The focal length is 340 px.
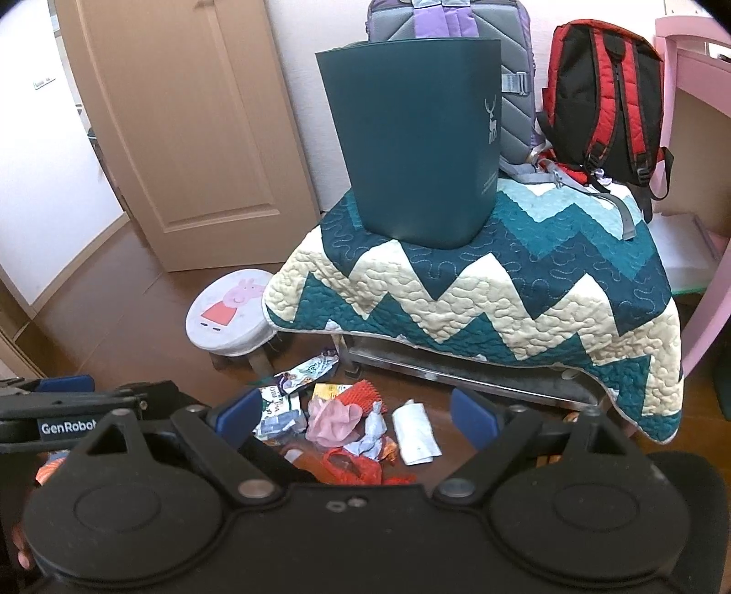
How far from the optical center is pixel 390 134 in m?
0.383

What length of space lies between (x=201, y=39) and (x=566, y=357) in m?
1.136

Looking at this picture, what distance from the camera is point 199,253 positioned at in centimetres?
124.3

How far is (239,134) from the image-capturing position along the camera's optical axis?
0.860 metres

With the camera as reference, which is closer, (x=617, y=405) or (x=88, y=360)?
(x=617, y=405)

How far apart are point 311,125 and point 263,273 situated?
467 mm

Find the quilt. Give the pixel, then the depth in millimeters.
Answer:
(503, 293), 434 millimeters

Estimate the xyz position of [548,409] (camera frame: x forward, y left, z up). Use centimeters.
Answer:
(63.5, -40.8, -21.6)

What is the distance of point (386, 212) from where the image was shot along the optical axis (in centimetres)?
48.8

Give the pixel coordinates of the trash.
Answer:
[352,425]

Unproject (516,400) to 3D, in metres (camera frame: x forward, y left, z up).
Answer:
(0.668, -0.341, -0.197)

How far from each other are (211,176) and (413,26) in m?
0.794

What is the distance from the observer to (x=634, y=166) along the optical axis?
0.487 m

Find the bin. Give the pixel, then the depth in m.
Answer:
(421, 151), 0.383 m

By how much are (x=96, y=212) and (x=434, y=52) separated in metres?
2.546

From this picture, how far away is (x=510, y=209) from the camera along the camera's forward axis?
535 mm

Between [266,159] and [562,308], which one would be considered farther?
[266,159]

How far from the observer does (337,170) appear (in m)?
1.000

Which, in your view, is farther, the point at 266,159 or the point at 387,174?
the point at 266,159

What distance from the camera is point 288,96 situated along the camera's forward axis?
851 millimetres
